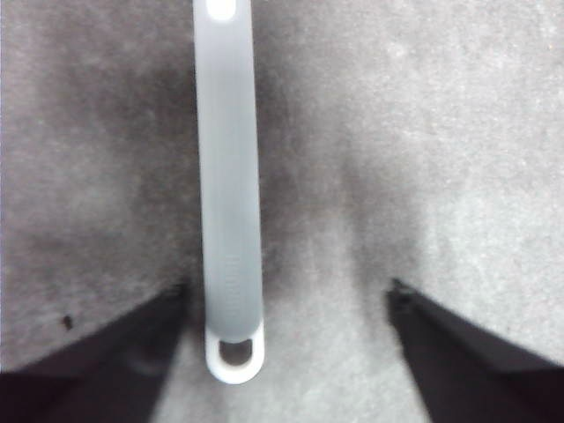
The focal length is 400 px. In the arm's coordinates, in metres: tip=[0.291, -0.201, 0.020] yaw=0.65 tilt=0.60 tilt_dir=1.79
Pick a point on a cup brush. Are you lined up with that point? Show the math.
Cup brush: pixel (230, 176)
Spot straight below the gripper: (280, 292)
Offset right in the picture ~ -0.021 m
Offset up in the picture ~ 0.036 m
Picture right, in the arm's axes = (cos(yaw), sin(yaw)) = (cos(0.65), sin(0.65)) = (0.796, 0.605)
Picture up, in the arm's axes = (-sin(yaw), cos(yaw)) = (-0.605, 0.796)
Move = offset right * picture right + offset up * picture up = -0.021 * (0.796, 0.605) + 0.036 * (-0.605, 0.796) = (-0.038, 0.016) m
New position = tip + move = (0.291, -0.201) + (-0.038, 0.016) = (0.253, -0.185) m
Length of the move = sqrt((-0.038)**2 + 0.016**2) = 0.041 m
Lined up (within 0.02 m)? 0.041 >= 0.02, so no
